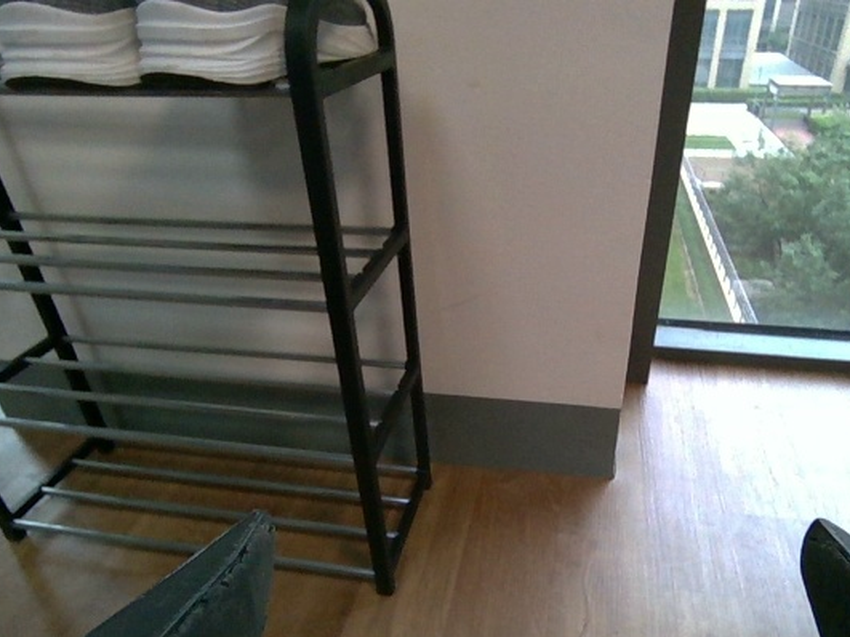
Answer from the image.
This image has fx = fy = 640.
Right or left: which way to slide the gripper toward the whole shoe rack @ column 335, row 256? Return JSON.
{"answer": "left"}
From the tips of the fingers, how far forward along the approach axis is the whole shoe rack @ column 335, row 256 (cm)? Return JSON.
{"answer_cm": 41.7}
